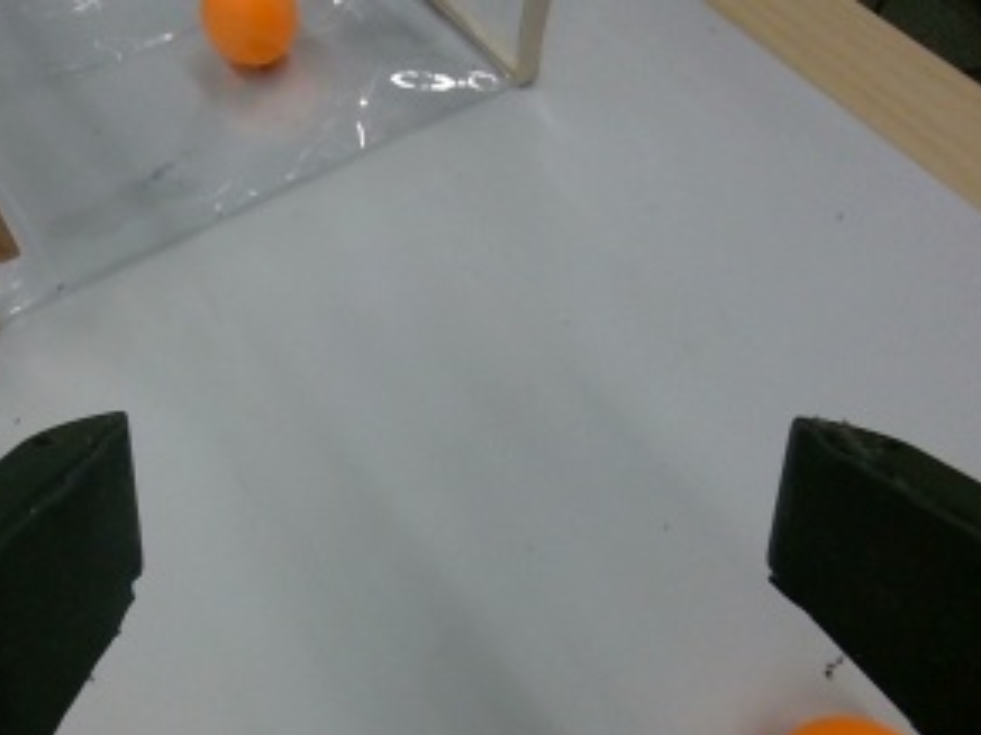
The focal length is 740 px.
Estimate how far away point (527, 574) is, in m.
0.22
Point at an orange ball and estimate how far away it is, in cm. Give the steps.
Position in the image: (257, 48)
Edge pixels: (207, 33), (294, 33)
Size in pixels = 294 - 207 = 87 px
Real size ≈ 3.6 cm
Depth = focal length · real size / size in pixels = 740 · 3.6 / 87 = 30.6 cm
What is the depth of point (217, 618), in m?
0.21
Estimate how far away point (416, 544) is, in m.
0.22
